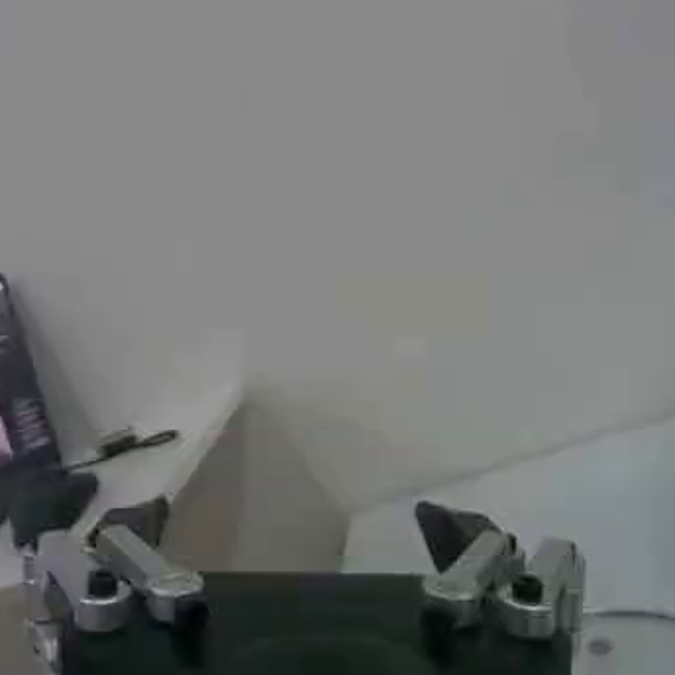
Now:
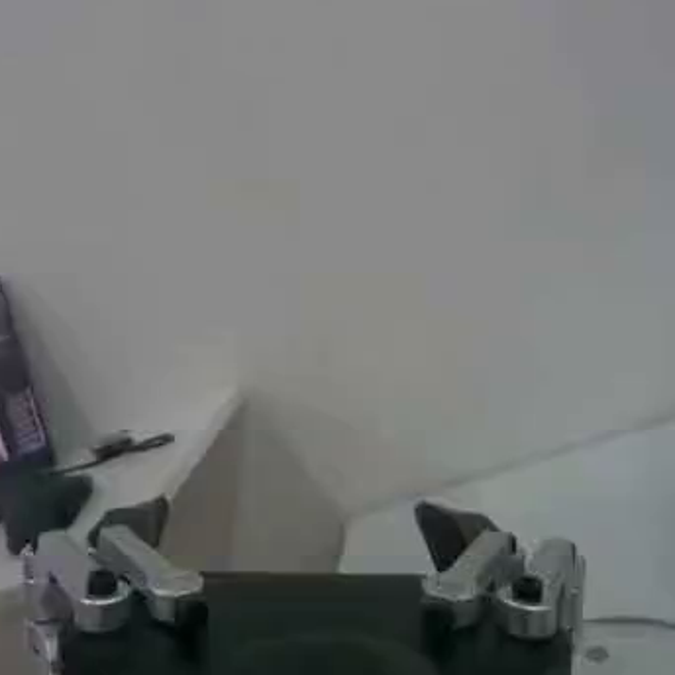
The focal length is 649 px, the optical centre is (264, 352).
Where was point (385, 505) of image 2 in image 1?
[386, 502]
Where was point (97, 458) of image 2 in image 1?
[101, 455]
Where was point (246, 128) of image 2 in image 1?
[248, 126]
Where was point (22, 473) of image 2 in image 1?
[27, 471]
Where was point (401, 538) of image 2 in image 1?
[402, 537]
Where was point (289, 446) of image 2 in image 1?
[292, 443]
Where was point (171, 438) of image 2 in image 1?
[176, 435]
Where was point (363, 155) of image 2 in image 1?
[365, 153]
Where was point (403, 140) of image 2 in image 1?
[404, 137]
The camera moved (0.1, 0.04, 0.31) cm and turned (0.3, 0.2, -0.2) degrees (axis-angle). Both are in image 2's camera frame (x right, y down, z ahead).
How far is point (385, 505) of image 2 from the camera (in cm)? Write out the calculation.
In image 1: (386, 502)
Lens distortion: small
With the camera's turn undone = (386, 502) rotated by (-0.3, -0.2, 0.2) degrees = (383, 506)
Shift in x = 383 − 385 = -2 px, too small to triangulate
Estimated depth ≈ 79.7 cm
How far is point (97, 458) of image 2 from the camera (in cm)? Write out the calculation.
In image 1: (101, 455)
Lens distortion: small
With the camera's turn undone = (101, 455) rotated by (-0.3, -0.2, 0.2) degrees = (98, 458)
Shift in x = 98 − 97 = 1 px, too small to triangulate
Estimated depth ≈ 74.7 cm
